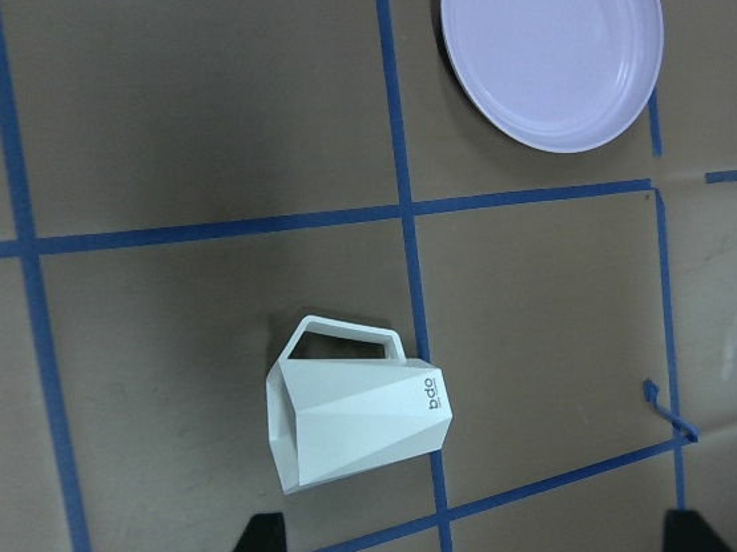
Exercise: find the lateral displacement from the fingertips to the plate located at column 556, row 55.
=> It comes to 3.5in right.
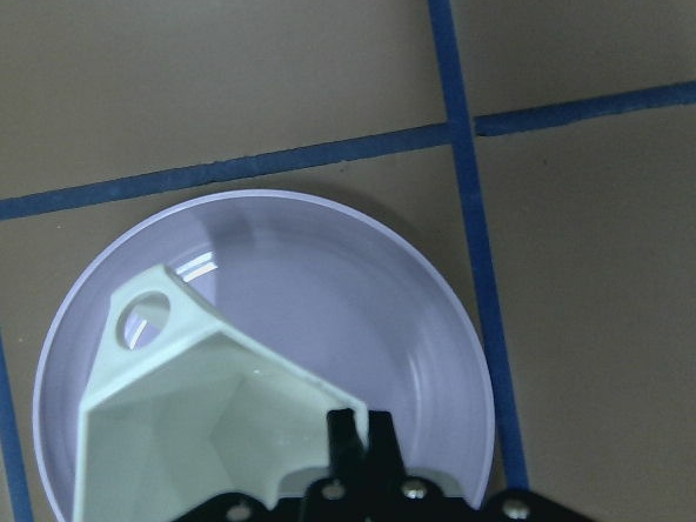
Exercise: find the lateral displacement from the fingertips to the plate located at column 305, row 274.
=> It comes to 0.8in left.
